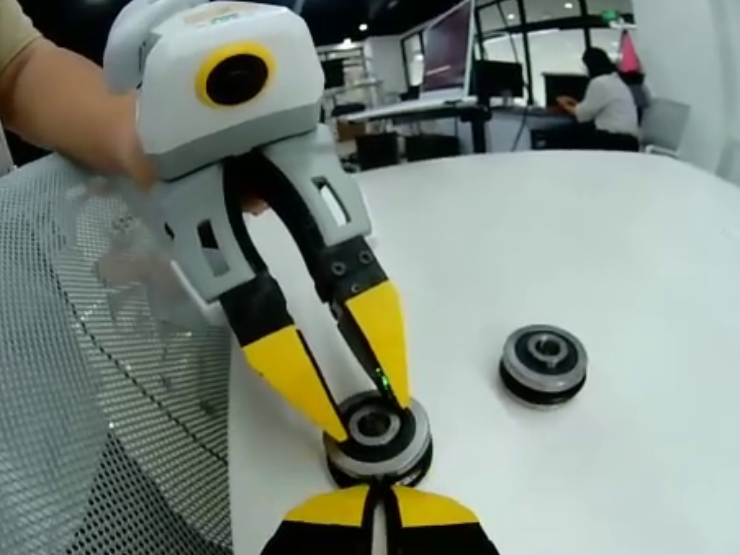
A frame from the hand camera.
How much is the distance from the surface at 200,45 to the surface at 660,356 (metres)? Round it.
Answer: roughly 0.25m
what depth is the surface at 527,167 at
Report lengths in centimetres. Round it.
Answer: roughly 53cm
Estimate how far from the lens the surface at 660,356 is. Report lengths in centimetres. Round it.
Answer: roughly 14cm
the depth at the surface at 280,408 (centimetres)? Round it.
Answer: roughly 16cm
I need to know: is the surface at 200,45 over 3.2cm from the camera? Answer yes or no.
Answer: yes
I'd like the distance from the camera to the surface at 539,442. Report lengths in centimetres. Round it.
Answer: roughly 12cm
